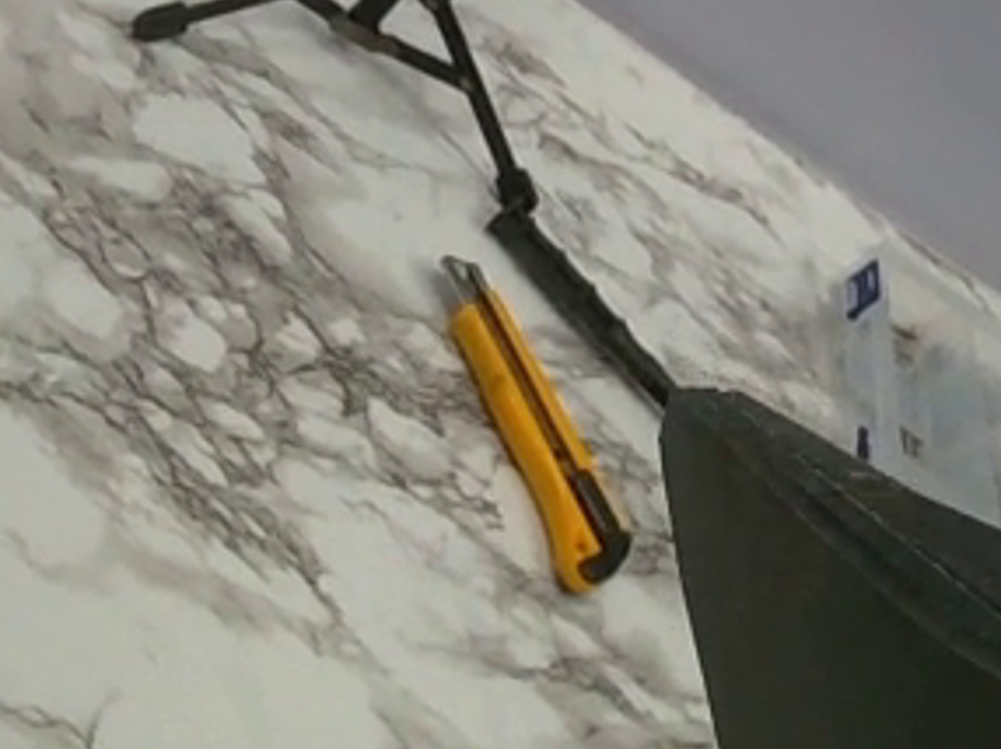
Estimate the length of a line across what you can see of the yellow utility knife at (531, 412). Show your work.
Actual span ~ 13.8 cm
Edge pixels: (468, 264), (604, 579)
Span in the image = sqrt((604 - 468)**2 + (579 - 264)**2) = 343 px
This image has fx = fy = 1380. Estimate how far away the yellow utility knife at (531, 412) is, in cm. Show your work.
Distance from the camera = focal length * actual span / span in the image = 1380 * 13.8 / 343 = 55.5 cm
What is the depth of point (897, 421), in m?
0.703
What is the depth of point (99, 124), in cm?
52.6
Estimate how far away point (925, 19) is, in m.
0.753
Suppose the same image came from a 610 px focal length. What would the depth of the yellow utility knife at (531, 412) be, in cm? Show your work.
Distance from the camera = focal length * actual span / span in the image = 610 * 13.8 / 343 = 24.5 cm
